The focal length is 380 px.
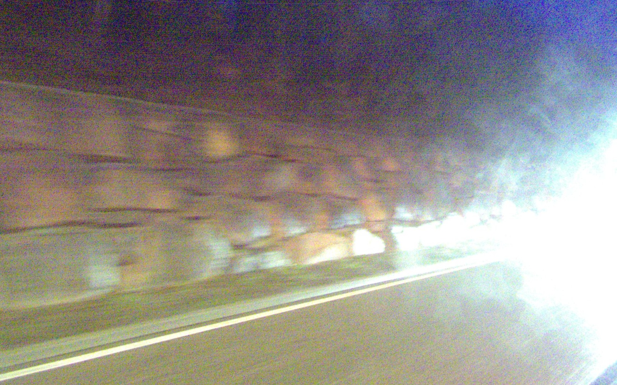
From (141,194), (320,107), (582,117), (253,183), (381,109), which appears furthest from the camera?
(582,117)

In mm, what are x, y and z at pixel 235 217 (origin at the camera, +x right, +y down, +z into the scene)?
(-1128, 374, 5871)

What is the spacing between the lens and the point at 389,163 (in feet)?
28.5

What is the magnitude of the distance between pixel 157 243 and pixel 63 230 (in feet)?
3.64

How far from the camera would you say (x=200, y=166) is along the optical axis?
5.77 metres

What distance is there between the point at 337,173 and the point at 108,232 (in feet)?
13.5

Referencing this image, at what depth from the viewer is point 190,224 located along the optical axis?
5512 mm

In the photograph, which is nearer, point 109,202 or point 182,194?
point 109,202

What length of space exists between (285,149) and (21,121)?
12.4 feet

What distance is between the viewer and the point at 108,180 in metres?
4.85

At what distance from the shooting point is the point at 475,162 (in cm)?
1121

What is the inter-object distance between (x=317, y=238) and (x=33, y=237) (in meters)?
4.24

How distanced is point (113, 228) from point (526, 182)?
515 inches

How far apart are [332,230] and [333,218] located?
0.26m

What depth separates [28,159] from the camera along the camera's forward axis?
4.30m

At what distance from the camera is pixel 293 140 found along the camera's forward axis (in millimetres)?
6865

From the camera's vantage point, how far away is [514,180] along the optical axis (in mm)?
12737

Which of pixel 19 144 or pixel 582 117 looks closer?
pixel 19 144

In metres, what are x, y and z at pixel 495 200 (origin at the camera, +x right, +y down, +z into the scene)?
(5.81, 0.25, 11.76)

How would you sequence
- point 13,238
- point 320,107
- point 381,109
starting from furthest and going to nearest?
point 381,109 > point 320,107 > point 13,238

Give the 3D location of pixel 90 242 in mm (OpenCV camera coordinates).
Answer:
(-2638, 584, 4575)

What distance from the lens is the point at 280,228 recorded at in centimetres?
645

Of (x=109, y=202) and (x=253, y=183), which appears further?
(x=253, y=183)
